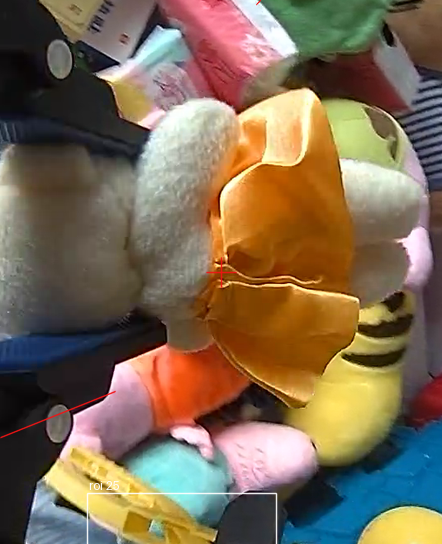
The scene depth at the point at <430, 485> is 46.3cm.
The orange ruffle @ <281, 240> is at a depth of 10.8cm.
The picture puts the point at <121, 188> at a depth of 9.9cm.
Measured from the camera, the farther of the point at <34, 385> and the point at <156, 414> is the point at <156, 414>.
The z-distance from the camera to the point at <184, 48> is 35.6cm.
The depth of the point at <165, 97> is 35.4cm.
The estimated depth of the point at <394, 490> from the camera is 46.8cm.
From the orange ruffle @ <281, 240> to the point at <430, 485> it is 46.8cm.
